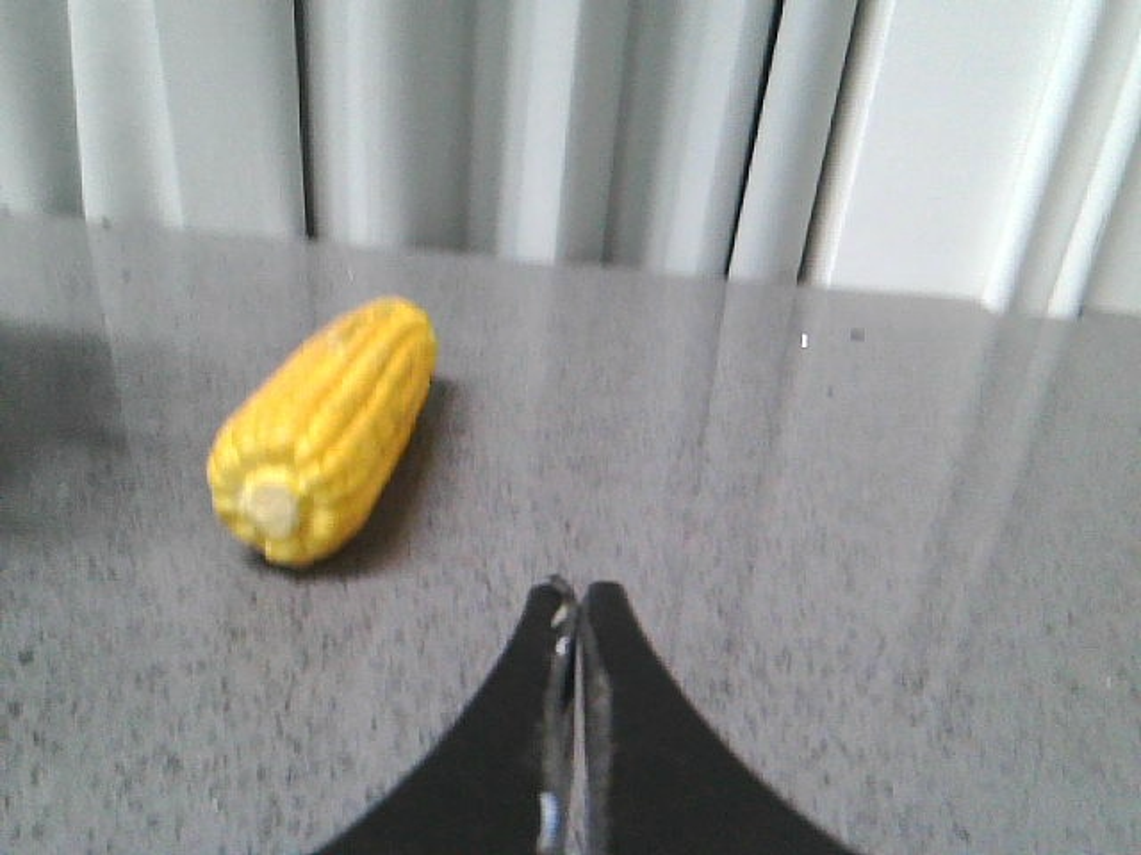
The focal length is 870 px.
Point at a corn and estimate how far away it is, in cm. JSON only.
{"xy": [303, 462], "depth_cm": 25.0}
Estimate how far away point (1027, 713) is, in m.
0.247
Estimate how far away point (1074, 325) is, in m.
0.609
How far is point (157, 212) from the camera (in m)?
0.608
